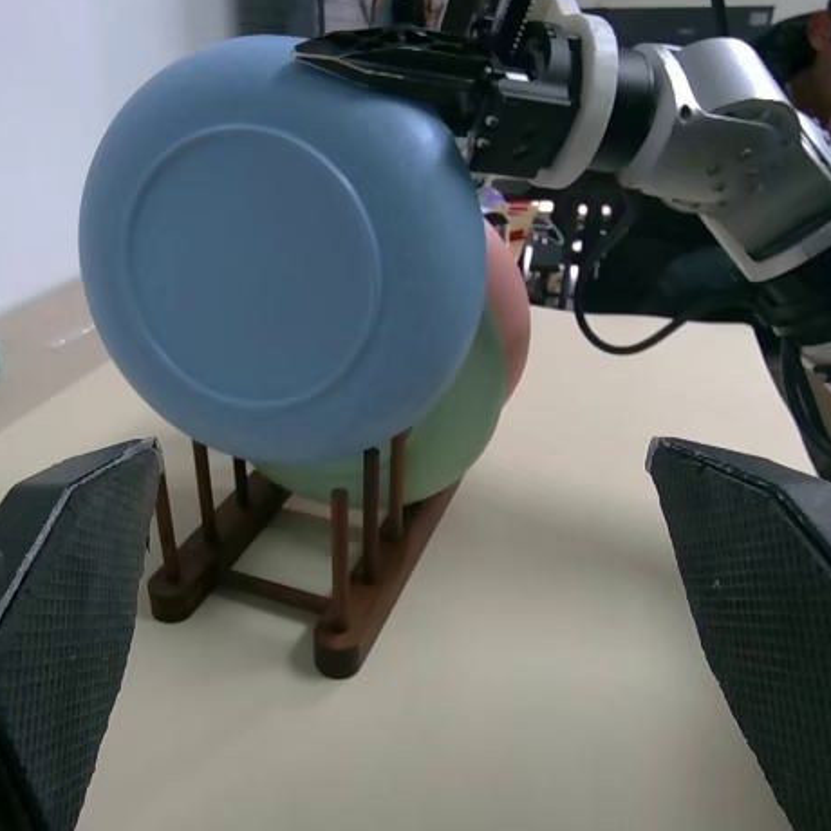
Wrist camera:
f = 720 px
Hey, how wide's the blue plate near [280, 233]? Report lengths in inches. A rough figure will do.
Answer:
~7 inches
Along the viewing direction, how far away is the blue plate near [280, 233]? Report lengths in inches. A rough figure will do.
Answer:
~10 inches
